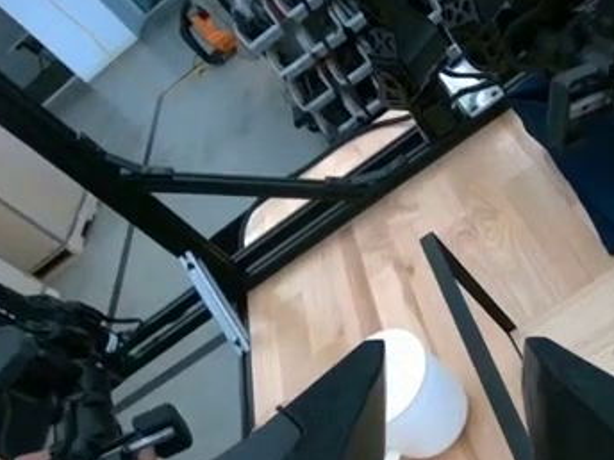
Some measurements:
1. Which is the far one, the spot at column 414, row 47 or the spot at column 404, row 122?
the spot at column 404, row 122
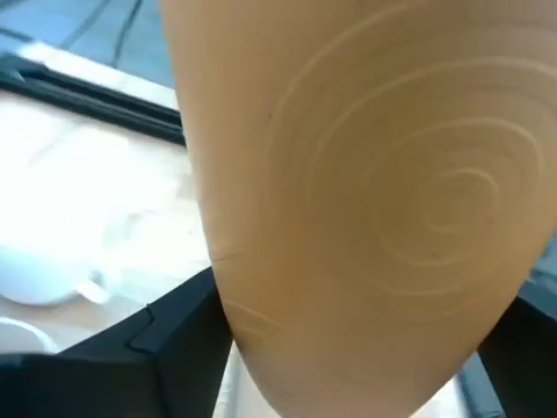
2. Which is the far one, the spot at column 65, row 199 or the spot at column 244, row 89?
the spot at column 65, row 199
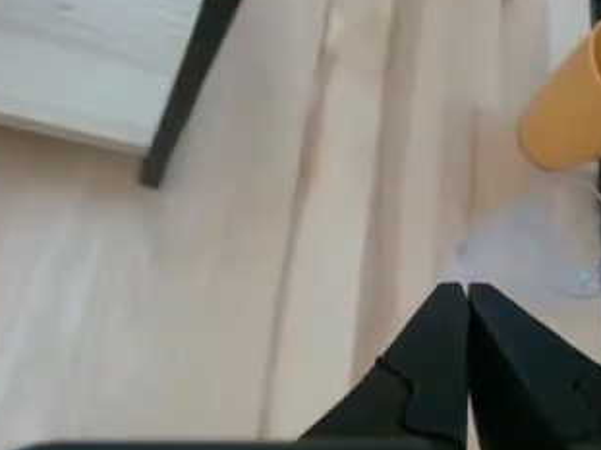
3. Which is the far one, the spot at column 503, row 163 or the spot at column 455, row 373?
the spot at column 503, row 163
